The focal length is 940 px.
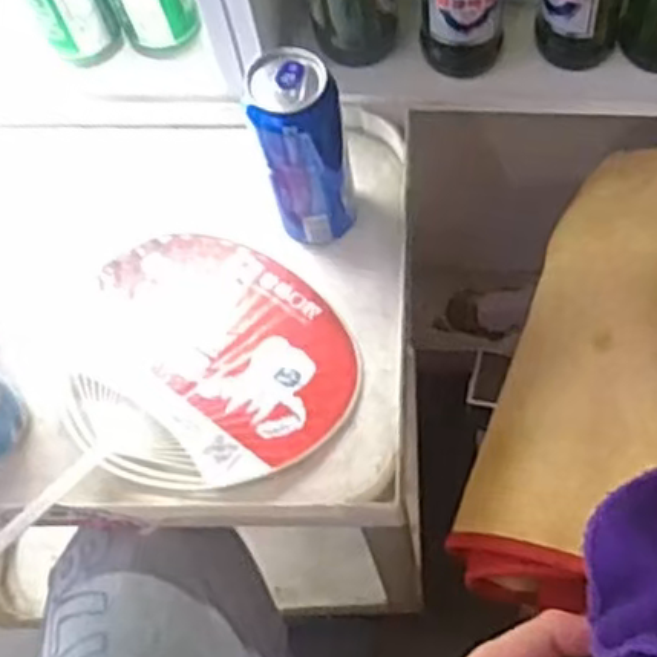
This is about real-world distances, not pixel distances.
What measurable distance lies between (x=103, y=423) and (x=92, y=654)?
159 millimetres

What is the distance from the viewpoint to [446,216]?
112.7 cm

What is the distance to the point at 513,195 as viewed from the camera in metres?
1.105

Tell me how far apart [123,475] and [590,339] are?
371 mm

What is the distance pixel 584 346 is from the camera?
73.8cm

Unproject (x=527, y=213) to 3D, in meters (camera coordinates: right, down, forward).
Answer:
(0.244, -0.139, 1.115)

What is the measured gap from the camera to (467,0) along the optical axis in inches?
27.68

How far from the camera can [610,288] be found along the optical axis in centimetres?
74.8

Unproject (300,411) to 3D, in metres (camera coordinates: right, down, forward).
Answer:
(-0.017, 0.061, 0.705)

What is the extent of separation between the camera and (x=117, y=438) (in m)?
0.707

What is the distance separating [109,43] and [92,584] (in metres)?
0.438

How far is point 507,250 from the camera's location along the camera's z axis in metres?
1.143

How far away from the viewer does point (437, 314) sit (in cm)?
129.0

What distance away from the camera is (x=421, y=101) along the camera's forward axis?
784 millimetres

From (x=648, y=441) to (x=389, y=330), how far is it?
21.6cm

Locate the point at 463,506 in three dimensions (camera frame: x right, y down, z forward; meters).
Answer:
(0.110, 0.143, 0.747)
